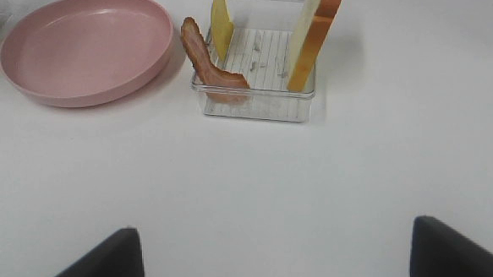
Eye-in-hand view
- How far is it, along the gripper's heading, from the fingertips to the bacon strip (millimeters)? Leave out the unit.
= 356
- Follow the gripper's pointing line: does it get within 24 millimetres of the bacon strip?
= no
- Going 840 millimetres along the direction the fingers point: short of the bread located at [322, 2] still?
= no
